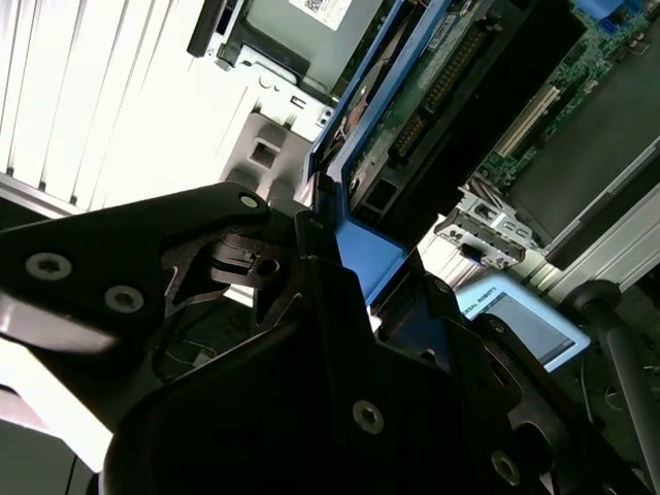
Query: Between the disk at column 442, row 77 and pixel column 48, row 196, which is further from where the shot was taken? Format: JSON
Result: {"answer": "pixel column 48, row 196"}
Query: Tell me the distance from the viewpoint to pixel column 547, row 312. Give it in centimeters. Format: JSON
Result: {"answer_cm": 57.5}
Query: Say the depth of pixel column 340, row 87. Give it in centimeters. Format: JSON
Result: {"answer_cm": 30.3}
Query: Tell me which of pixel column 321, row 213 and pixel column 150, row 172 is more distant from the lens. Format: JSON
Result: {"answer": "pixel column 150, row 172"}
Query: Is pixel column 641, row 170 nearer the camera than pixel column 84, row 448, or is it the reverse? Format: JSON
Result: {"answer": "pixel column 84, row 448"}
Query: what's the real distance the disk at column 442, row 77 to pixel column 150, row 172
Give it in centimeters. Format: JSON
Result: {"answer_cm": 47.2}
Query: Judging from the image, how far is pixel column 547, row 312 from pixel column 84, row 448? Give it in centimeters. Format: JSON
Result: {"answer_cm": 62.1}
